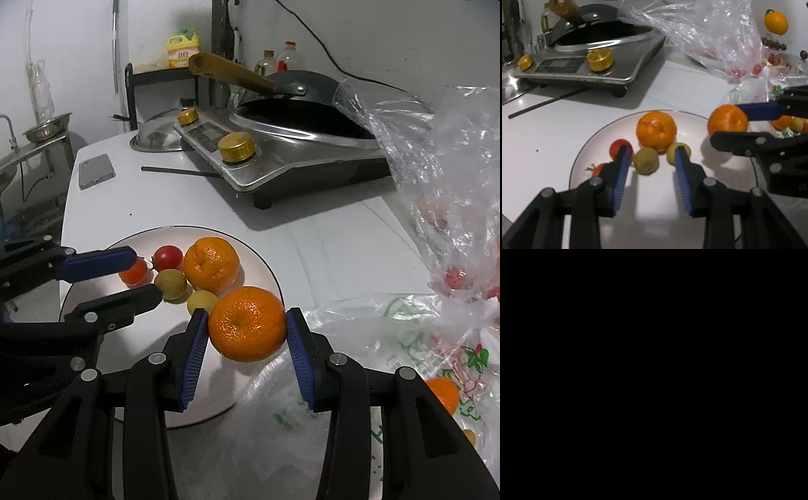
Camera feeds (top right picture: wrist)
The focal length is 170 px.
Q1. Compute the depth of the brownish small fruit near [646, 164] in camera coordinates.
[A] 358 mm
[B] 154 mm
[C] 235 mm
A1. [B] 154 mm

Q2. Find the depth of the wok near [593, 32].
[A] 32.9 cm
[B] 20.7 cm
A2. [A] 32.9 cm

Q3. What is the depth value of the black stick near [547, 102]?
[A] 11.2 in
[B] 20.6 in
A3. [A] 11.2 in

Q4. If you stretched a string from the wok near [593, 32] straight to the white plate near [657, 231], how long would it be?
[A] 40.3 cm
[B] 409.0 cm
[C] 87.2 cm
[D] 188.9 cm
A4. [A] 40.3 cm

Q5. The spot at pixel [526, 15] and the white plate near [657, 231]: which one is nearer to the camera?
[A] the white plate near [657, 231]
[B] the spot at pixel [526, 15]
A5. [A] the white plate near [657, 231]

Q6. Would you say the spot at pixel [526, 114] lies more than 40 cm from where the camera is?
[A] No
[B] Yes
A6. [A] No

